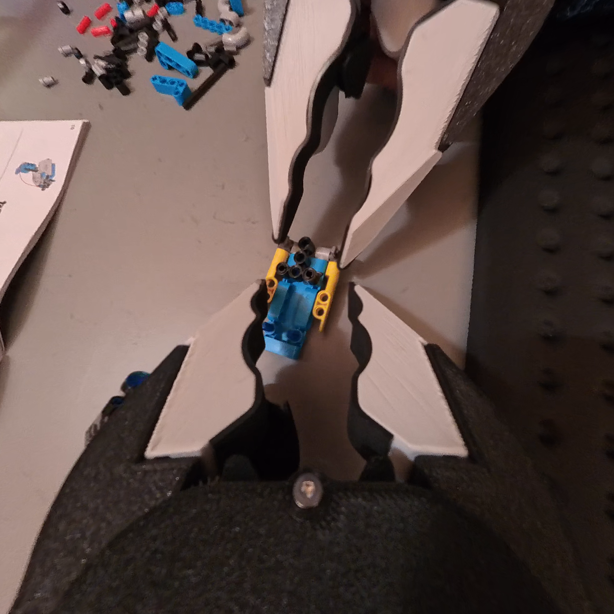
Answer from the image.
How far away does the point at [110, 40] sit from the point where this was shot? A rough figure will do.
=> 25 centimeters
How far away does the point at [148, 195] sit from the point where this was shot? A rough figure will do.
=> 20 centimeters
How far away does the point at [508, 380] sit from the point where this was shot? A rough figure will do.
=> 12 centimeters
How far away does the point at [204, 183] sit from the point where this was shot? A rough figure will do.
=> 19 centimeters
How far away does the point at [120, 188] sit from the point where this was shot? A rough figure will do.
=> 20 centimeters
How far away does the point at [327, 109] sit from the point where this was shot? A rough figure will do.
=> 14 centimeters
